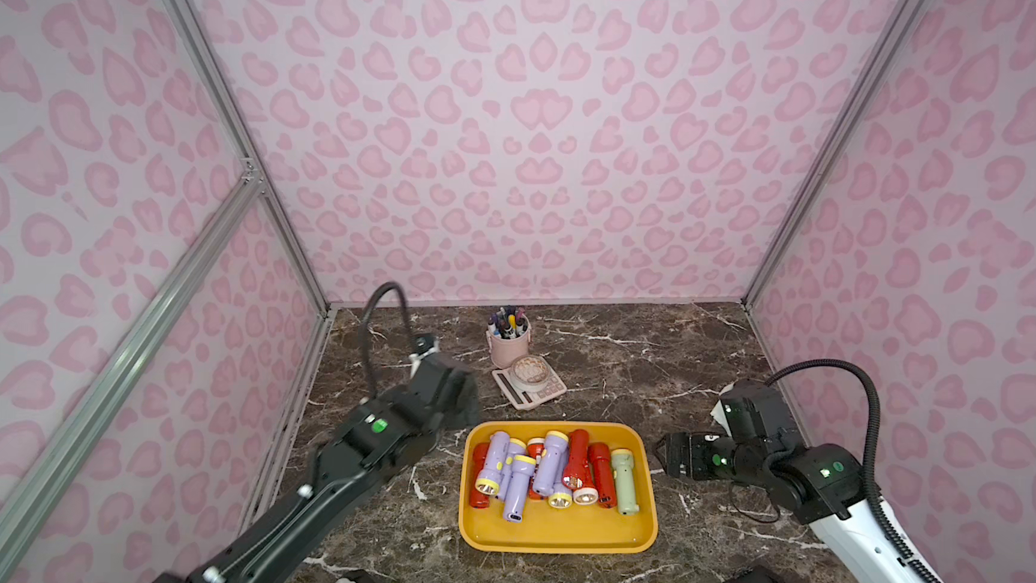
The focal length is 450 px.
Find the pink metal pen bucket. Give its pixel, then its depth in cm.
(506, 354), 106.6 cm
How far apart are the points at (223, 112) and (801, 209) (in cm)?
121.2
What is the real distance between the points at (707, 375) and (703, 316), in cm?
20.1
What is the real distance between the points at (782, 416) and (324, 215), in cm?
100.6
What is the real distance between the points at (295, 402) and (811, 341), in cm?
122.8
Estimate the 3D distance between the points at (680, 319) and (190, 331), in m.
1.090
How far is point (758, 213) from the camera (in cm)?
106.3
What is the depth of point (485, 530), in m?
0.865
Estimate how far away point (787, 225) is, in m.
1.059
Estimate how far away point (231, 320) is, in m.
0.903
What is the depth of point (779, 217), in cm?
106.9
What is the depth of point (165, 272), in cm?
73.7
